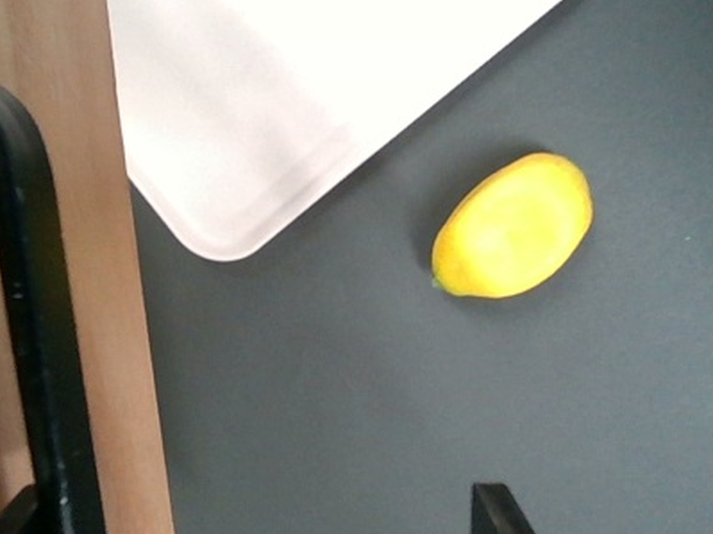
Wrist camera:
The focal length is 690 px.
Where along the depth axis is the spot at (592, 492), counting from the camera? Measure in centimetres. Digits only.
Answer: 39.2
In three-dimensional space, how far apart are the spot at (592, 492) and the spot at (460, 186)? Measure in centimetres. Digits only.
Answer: 18.6
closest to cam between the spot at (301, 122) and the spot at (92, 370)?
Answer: spot at (92, 370)
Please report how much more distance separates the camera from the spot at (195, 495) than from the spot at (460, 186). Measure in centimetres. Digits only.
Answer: 7.3
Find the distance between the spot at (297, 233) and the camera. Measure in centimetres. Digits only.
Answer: 38.6
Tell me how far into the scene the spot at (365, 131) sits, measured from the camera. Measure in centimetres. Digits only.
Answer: 36.4
